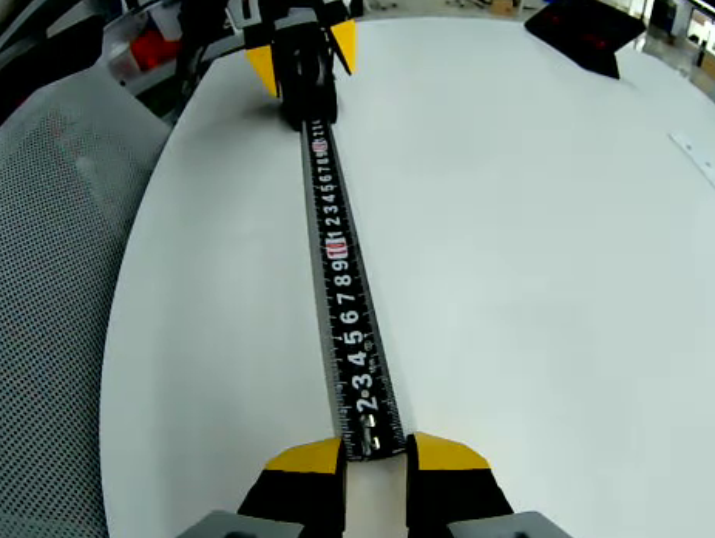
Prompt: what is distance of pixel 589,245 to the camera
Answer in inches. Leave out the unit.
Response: 6.5

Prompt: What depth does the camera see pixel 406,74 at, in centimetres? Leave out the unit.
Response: 30.9

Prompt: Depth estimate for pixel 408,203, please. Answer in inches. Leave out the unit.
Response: 7.8

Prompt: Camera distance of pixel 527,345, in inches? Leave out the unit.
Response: 5.5

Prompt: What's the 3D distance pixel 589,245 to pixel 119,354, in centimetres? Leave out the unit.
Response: 30.0

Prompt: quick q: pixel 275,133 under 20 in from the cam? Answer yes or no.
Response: Yes

